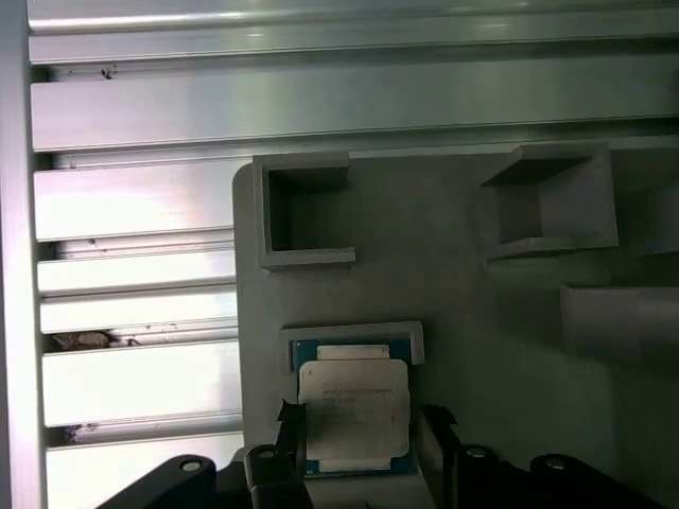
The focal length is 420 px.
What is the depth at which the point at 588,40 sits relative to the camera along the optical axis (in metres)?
0.199

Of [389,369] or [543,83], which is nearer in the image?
[389,369]

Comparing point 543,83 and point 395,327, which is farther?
point 543,83

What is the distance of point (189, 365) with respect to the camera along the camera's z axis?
18.1 cm

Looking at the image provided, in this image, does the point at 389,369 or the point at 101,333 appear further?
the point at 101,333

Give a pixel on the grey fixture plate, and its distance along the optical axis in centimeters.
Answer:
[456, 264], 18.2 centimeters

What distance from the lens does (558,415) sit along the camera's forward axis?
7.16 inches

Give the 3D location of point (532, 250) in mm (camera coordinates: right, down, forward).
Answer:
(69, -4, 149)

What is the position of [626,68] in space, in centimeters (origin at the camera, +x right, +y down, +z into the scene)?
(13.8, -9.2, 19.8)

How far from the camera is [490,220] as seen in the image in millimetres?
183

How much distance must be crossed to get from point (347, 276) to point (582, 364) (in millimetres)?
111

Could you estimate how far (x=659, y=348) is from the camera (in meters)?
0.135

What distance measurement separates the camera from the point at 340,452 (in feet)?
0.532

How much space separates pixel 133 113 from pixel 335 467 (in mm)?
174

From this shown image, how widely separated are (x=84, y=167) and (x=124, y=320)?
0.234 ft

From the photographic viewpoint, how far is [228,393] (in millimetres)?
181

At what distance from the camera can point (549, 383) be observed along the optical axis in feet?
0.598

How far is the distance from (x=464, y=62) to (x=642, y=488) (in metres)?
0.207
